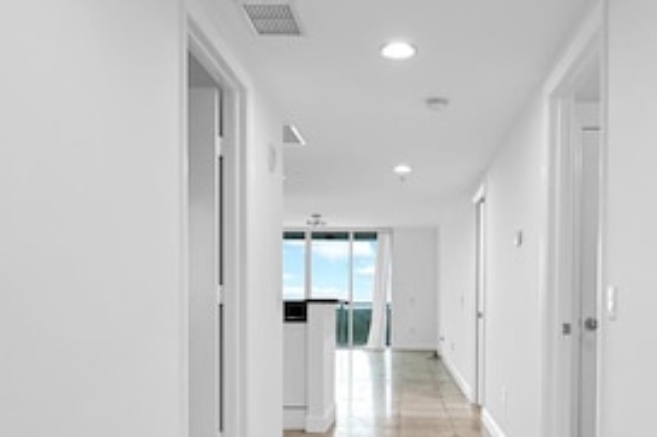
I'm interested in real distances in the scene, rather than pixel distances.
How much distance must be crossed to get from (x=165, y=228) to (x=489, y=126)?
3.00 m

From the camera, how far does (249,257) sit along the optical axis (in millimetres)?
3542

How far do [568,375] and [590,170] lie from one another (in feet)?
4.16

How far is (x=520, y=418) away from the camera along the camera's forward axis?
401 centimetres

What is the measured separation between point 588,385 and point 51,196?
320 centimetres

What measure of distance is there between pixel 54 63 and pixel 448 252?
8818mm

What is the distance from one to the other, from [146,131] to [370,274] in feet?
36.4

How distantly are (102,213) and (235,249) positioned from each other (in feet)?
5.24

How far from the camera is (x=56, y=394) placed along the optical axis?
161 centimetres

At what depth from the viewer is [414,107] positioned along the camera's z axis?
4352 millimetres

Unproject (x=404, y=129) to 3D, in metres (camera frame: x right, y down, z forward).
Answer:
(0.56, -0.61, 4.92)

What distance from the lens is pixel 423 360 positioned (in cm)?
1102

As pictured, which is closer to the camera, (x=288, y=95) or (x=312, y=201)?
(x=288, y=95)

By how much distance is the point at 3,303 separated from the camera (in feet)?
4.72

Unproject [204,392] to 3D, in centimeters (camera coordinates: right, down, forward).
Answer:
(-61, 88, 337)

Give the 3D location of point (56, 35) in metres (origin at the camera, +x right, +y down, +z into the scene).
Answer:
(-0.62, -0.41, 1.72)

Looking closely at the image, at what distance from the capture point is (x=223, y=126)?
355cm

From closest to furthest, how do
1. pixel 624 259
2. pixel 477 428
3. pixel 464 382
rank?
pixel 624 259 → pixel 477 428 → pixel 464 382

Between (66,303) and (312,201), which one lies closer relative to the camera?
(66,303)

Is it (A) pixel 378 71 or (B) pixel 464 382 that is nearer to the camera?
(A) pixel 378 71

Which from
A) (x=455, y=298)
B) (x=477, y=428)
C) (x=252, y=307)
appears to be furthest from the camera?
(x=455, y=298)

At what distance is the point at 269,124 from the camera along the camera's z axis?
13.8 feet

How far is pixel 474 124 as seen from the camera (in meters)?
4.71
